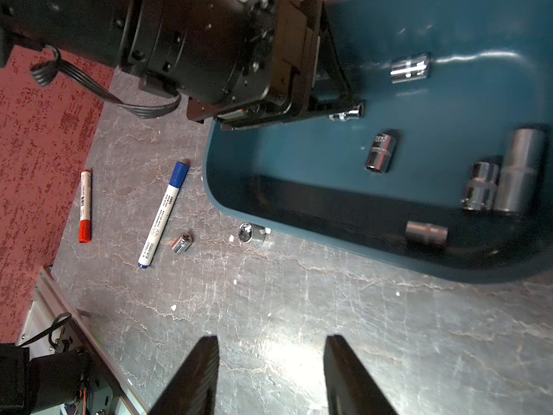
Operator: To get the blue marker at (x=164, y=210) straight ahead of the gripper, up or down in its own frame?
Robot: down
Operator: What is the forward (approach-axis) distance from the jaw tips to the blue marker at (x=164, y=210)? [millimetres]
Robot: 255
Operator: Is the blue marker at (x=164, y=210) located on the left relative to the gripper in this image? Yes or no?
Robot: yes
